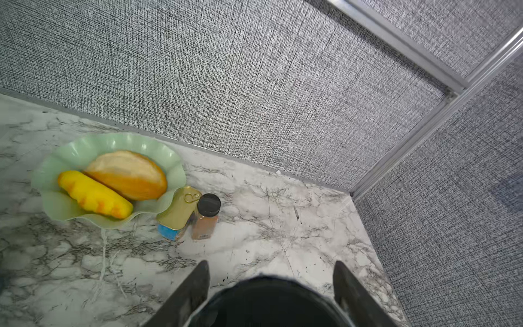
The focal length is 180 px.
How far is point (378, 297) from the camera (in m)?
0.492
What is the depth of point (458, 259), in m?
0.465
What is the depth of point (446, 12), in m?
0.423
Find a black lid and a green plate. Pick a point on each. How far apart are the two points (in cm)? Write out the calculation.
Black lid: pixel (209, 203), depth: about 34.5 cm
Green plate: pixel (71, 157), depth: about 35.5 cm
Offset across the image: about 28.5 cm
Depth offset = 35.5 - 34.5 = 1.0 cm
Distance = sqrt(offset across the image^2 + depth offset^2) = sqrt(28.5^2 + 1.0^2) = 28.5 cm
